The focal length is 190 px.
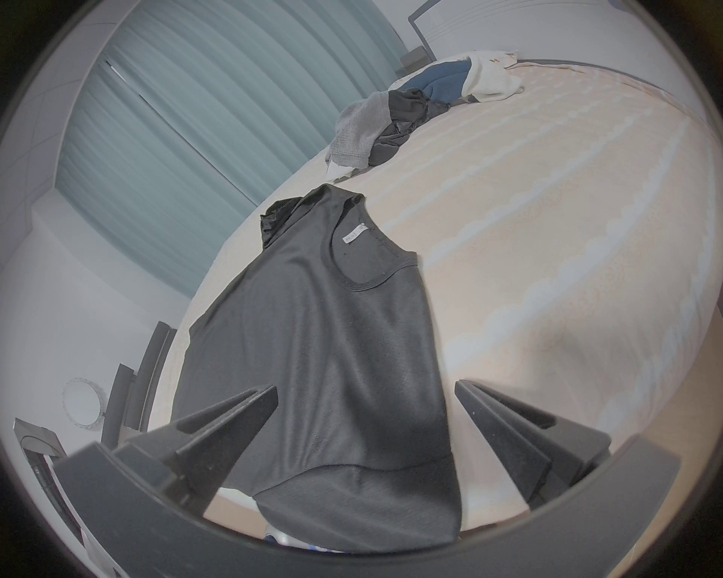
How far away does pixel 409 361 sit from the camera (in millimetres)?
113

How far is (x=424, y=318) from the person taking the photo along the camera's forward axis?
125mm

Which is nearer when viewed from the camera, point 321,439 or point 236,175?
point 321,439

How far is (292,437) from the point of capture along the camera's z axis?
0.408 ft

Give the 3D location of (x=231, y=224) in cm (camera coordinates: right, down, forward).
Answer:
(-117.9, -58.5, 152.3)

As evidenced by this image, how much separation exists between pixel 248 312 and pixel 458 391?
0.310 m

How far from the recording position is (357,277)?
7.41 inches

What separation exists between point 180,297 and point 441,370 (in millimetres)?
2956

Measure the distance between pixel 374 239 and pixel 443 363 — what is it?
14.4 cm

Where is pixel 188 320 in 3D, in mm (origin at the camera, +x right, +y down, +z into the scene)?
(-775, 139, 691)

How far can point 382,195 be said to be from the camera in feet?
0.830

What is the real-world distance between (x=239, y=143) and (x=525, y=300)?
1785mm

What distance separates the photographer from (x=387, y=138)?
1.082 ft

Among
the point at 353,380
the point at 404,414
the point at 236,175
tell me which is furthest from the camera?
the point at 236,175

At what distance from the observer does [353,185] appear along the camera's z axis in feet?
1.110

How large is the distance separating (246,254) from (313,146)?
3.898 feet

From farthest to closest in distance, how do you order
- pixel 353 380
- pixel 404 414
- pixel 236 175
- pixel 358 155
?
pixel 236 175
pixel 358 155
pixel 353 380
pixel 404 414

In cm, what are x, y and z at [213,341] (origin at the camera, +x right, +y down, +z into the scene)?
(-29.7, 10.5, 32.7)

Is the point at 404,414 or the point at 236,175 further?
the point at 236,175

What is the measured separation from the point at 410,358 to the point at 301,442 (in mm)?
102

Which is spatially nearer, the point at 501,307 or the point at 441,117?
the point at 501,307

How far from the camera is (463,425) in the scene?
0.081 meters

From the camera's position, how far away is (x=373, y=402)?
0.109 meters
